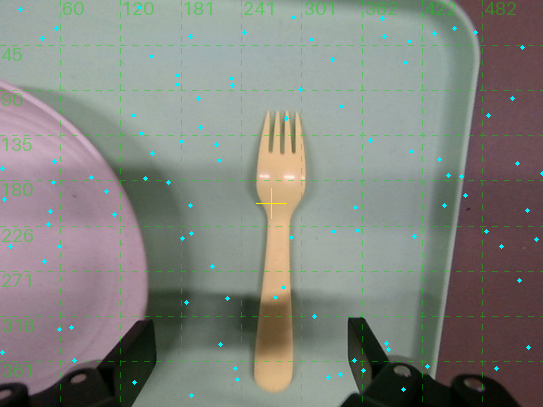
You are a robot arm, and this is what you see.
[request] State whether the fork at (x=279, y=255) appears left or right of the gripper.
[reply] Right
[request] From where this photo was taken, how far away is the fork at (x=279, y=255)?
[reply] 18.1 cm
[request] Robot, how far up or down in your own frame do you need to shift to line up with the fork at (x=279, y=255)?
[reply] Up by 3.0 cm
